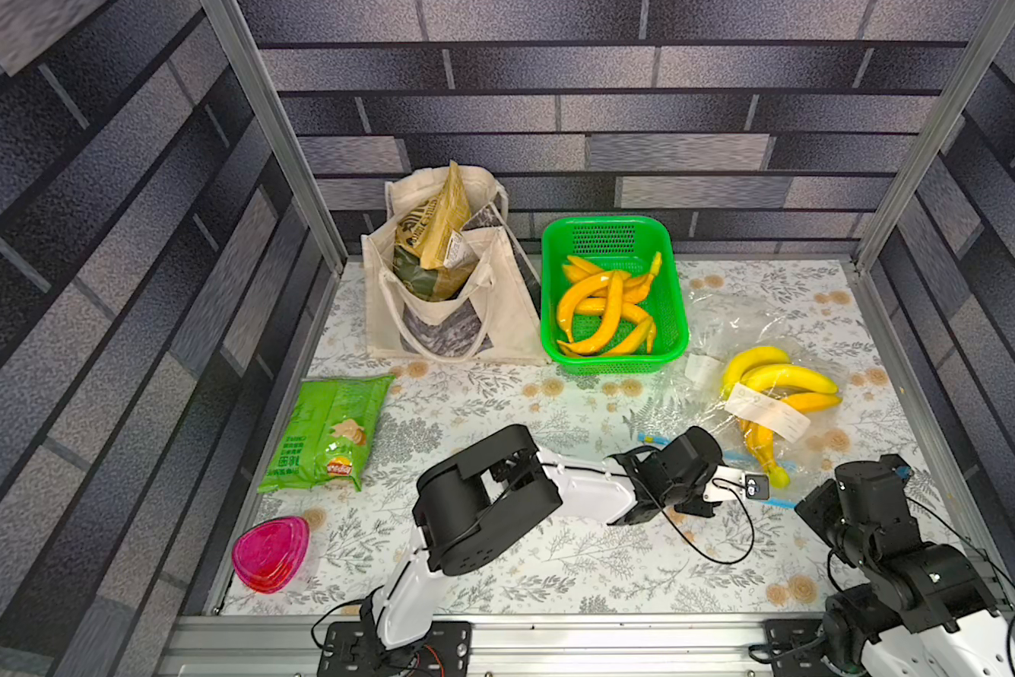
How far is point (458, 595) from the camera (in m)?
0.807
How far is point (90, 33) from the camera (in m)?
0.626
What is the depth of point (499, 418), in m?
0.992
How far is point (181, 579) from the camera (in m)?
0.787
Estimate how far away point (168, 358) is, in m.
0.752
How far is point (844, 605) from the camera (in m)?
0.667
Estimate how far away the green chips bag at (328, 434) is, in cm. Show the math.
Edges: (285, 422), (370, 447)
Actual size ~ 14.5 cm
Apparent size = sqrt((370 - 285)**2 + (447 - 422)**2) = 89 px
Focal length ~ 550 px
Distance from the camera = focal length * actual size / apparent size = 550 * 14.5 / 89 = 89.6 cm
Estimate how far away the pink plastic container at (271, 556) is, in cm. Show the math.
Edges: (271, 518), (271, 593)
Actual size ~ 9.5 cm
Apparent size = 593 - 518 = 75 px
Distance from the camera = focal length * actual size / apparent size = 550 * 9.5 / 75 = 69.7 cm
